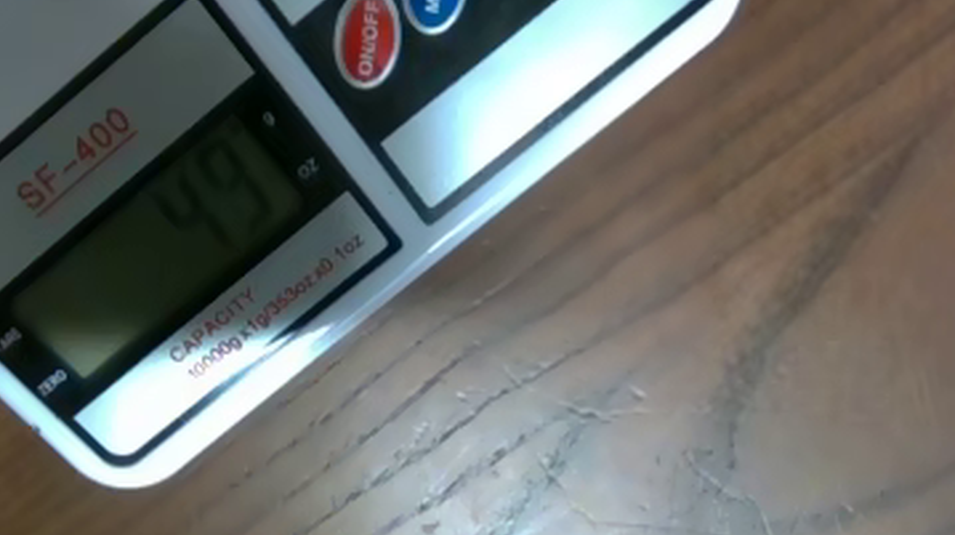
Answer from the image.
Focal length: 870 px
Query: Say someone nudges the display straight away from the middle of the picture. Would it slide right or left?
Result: Left
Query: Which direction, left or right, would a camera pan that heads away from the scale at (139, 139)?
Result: Right
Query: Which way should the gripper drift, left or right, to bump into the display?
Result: Left
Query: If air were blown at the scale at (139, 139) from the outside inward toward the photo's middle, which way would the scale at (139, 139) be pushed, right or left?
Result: Right
